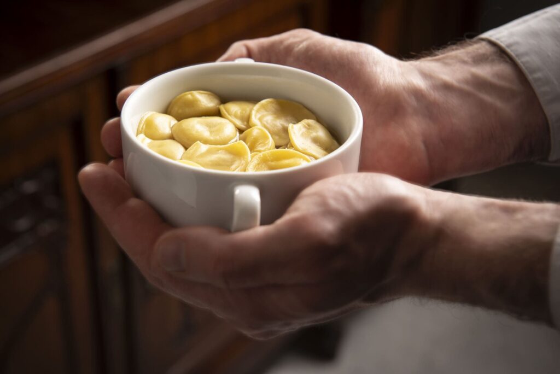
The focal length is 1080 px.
The white cup lies at roughly 48.2 centimeters from the camera.
The distance separating the white cup seen at [227, 186] and the yellow pasta parcel seen at [219, 156] is roughly 3.9 centimeters.
The real-world length of the yellow pasta parcel seen at [219, 156] comes to approximately 3.2 centimeters.
